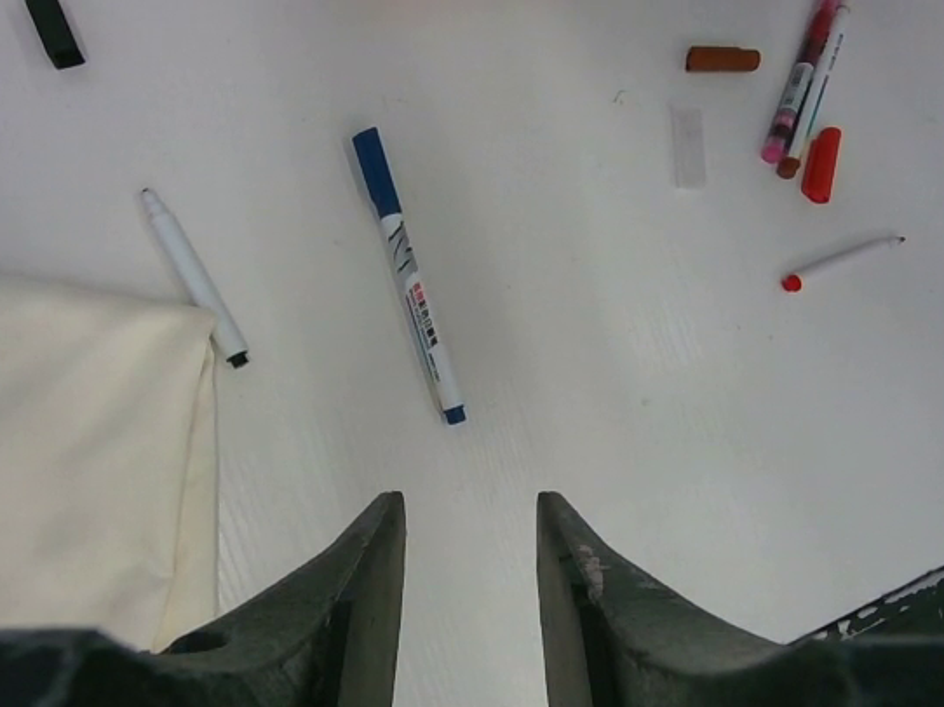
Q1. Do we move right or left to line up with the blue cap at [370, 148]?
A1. left

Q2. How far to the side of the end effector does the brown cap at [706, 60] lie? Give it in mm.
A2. 124 mm to the right

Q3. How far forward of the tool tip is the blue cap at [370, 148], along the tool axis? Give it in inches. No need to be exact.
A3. 8 in

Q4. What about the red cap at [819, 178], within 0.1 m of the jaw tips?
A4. no

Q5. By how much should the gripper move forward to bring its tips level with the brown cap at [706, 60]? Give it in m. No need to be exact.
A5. 0.29 m

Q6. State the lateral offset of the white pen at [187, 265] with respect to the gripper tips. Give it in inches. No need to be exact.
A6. 5 in to the left

